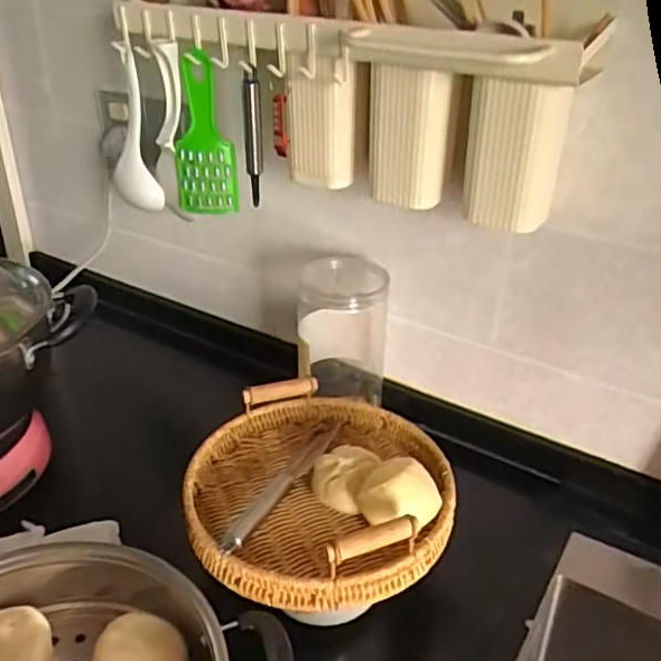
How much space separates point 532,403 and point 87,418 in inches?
25.72

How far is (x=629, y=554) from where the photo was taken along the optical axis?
0.647 m

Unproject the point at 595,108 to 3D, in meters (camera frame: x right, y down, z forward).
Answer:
(0.227, -0.191, 0.578)

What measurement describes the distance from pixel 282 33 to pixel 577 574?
0.564 m

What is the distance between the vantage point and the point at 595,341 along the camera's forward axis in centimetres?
66.6

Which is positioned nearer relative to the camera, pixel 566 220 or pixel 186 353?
pixel 566 220

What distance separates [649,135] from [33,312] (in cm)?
57.5

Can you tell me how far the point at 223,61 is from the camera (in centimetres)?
66.2

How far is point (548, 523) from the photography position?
68.5cm

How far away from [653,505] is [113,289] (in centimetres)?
77.8

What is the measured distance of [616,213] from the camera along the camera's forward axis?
60.5cm

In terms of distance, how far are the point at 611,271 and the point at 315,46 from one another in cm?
34.1

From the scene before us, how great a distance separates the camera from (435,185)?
63.8 centimetres

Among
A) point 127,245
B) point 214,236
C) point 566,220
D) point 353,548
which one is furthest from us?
point 127,245

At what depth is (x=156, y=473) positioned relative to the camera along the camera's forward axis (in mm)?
1008

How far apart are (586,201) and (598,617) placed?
1.263ft

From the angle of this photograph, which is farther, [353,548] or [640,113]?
[640,113]

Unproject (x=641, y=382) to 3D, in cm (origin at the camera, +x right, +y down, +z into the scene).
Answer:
(30.2, 5.1, 65.5)

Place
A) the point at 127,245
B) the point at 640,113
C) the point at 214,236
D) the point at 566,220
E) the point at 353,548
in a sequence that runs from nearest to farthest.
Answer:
the point at 353,548, the point at 640,113, the point at 566,220, the point at 214,236, the point at 127,245

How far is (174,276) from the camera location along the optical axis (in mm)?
1025

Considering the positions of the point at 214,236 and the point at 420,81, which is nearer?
the point at 420,81

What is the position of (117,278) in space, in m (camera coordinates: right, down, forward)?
(-0.328, -0.080, 1.034)

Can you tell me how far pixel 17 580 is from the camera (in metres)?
0.551
